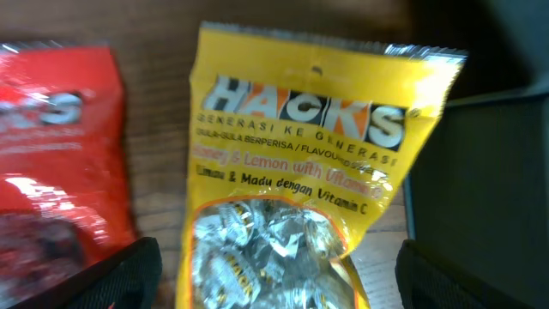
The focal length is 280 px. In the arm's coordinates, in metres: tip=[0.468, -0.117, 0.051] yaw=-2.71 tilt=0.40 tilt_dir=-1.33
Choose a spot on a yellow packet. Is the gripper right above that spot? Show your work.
Yellow packet: pixel (317, 106)
Where the gripper would land: (269, 229)
Gap right in the picture ≈ 0.020 m
Gap up in the picture ≈ 0.053 m
Picture right, in the arm's axes = (cos(yaw), sin(yaw)) = (cos(-2.71), sin(-2.71)) = (-0.908, -0.418)
Picture up, in the arm's axes = (-sin(yaw), cos(yaw)) = (0.418, -0.908)
Move = gap right × picture right + gap up × picture up = 0.020 × (-0.908, -0.418) + 0.053 × (0.418, -0.908) = (0.004, -0.056) m
Target = tip + move = (0.468, -0.117) + (0.004, -0.056) = (0.472, -0.173) m
Length of the move = √(0.004² + (-0.056)²) = 0.056 m
Lined up (within 0.02 m)? 0.056 ≥ 0.02, so no
